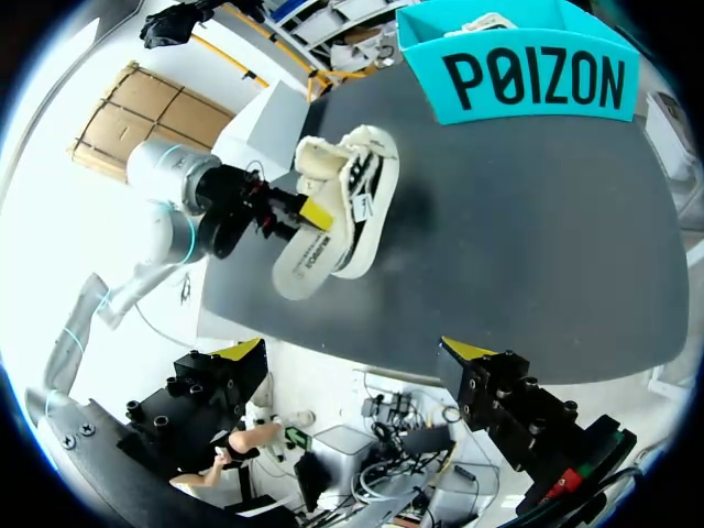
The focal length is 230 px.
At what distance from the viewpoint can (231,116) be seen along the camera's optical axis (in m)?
1.34

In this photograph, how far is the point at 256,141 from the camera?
1.495ft

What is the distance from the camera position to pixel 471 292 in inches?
9.55

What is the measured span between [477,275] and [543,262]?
3.34 inches

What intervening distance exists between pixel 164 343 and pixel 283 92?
1.58m

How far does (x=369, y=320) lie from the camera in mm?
309

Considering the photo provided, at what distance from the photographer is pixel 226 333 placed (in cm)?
118.0

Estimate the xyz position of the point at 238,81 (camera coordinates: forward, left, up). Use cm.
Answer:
(133.4, 97.5, 150.7)

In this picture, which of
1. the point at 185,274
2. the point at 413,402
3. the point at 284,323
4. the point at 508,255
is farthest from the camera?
the point at 185,274

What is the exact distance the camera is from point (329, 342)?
33.7 centimetres

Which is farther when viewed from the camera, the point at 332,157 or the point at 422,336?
the point at 332,157

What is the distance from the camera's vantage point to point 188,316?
111.9 centimetres

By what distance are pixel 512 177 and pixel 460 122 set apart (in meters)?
0.14

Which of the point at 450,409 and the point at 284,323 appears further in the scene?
the point at 450,409

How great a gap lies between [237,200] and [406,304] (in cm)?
24.4

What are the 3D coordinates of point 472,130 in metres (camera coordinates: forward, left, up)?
(0.287, -0.184, 0.204)

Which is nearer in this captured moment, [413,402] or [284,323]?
[284,323]

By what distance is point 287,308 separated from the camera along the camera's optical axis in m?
0.41

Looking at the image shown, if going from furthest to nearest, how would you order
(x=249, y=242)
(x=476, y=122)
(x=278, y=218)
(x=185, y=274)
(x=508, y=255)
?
(x=185, y=274)
(x=249, y=242)
(x=278, y=218)
(x=476, y=122)
(x=508, y=255)

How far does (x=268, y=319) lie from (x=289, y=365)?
1101mm

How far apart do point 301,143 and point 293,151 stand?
0.33 metres

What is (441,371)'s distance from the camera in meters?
0.10

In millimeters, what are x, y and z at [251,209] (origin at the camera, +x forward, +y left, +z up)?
(265, 128, 64)
